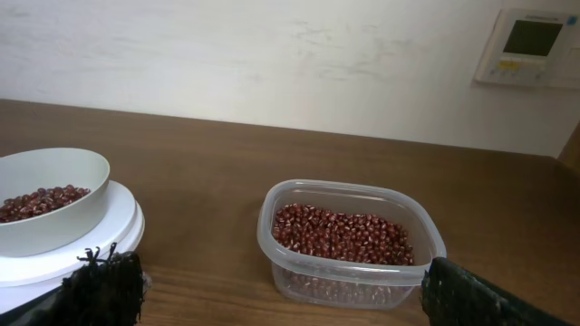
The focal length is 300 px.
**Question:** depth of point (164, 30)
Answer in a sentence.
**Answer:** The scene depth at point (164, 30) is 54.7 cm.

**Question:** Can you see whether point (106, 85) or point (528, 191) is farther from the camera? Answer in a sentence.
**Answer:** Comparing how far point (106, 85) and point (528, 191) are from the camera, the farther is point (106, 85).

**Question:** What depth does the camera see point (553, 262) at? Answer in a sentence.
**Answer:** Point (553, 262) appears at a camera distance of 35.1 cm.

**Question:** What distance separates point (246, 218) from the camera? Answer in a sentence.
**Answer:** The depth of point (246, 218) is 36.8 cm.

